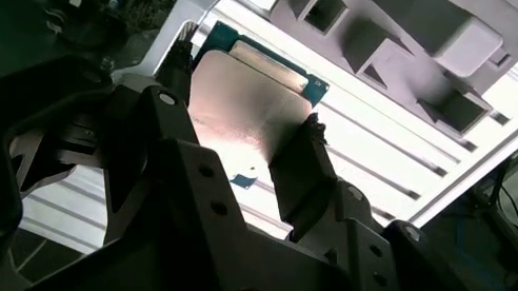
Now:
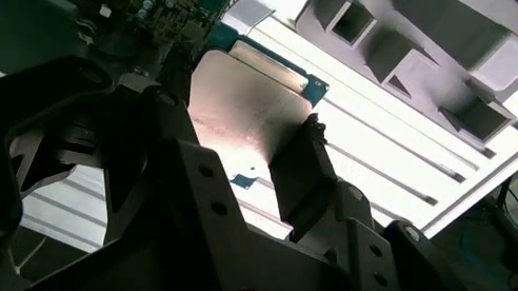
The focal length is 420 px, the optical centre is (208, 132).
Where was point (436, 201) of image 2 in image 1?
[418, 196]
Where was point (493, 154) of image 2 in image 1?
[474, 147]
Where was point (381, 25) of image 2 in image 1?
[356, 15]
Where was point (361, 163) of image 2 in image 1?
[341, 157]
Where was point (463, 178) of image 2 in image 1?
[445, 172]
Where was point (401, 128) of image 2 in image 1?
[381, 120]
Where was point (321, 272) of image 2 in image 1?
on the gripper
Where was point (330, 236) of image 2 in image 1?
on the gripper
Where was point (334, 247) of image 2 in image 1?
on the gripper
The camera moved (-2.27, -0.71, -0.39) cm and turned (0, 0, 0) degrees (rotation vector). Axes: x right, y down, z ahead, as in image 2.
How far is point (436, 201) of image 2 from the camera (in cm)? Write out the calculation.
Match in image 1: (418, 196)
Lens distortion: small
With the camera's turn undone = (418, 196) rotated by (0, 0, 0) degrees = (418, 196)
Disparity in x = 418 − 436 = -18 px
Pixels from centre = 418 − 208 = 210 px
Depth = (focal length × move right − pixels from centre × move ahead) / disparity = (420 × (-2.27) − 210 × (-0.39)) / (-18) = (-953.4 − (-81.9)) / (-18) = -871.5 / (-18) = 48.4 cm
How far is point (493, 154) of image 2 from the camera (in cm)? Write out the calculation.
Match in image 1: (474, 147)
Lens distortion: small
With the camera's turn undone = (474, 147) rotated by (0, 0, 0) degrees = (474, 147)
Disparity in x = 474 − 493 = -19 px
Pixels from centre = 474 − 208 = 266 px
Depth = (focal length × move right − pixels from centre × move ahead) / disparity = (420 × (-2.27) − 266 × (-0.39)) / (-19) = (-953.4 − (-103.74)) / (-19) = -849.66 / (-19) = 44.7 cm
